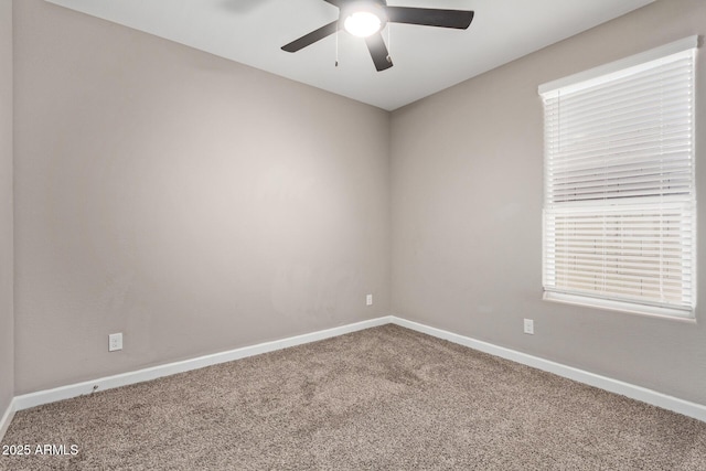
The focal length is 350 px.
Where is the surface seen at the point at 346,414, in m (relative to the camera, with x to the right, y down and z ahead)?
(-0.04, 1.06, 2.05)

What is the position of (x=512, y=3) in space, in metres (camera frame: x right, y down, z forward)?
(0.99, -1.44, 2.15)

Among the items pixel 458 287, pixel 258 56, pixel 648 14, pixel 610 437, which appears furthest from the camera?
pixel 458 287

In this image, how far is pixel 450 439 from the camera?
179cm

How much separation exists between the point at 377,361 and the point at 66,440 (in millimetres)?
2008

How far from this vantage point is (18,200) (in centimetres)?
205

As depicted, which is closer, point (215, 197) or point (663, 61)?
point (663, 61)

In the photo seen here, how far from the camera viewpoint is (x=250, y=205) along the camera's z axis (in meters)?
3.00

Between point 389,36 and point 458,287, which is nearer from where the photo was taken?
point 389,36

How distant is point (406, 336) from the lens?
11.5 feet

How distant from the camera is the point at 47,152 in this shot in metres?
2.14

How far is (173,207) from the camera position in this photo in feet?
8.57

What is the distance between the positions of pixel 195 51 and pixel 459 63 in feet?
6.98

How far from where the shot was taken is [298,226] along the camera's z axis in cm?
331

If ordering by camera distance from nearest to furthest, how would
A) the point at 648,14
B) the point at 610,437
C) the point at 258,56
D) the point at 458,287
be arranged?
the point at 610,437 < the point at 648,14 < the point at 258,56 < the point at 458,287

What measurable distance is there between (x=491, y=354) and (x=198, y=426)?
2.33m

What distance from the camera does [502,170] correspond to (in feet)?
9.69

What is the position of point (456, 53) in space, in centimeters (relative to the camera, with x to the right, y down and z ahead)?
(82, -144, 274)

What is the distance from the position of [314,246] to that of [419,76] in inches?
73.4

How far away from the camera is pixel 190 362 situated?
2.67m

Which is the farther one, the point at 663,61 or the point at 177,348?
the point at 177,348

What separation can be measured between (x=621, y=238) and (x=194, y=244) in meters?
3.06

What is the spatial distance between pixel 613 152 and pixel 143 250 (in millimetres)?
3335
